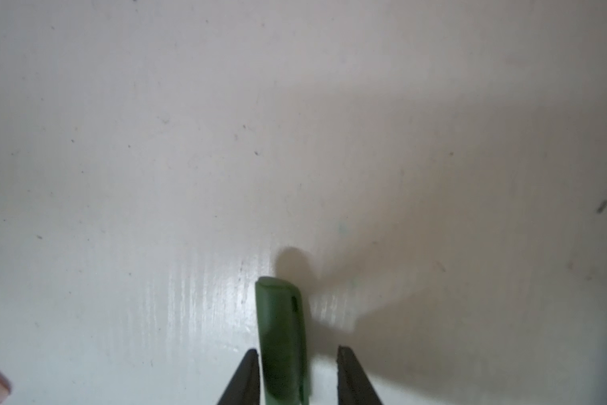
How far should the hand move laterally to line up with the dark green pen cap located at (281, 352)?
Maybe 0.2 in left.
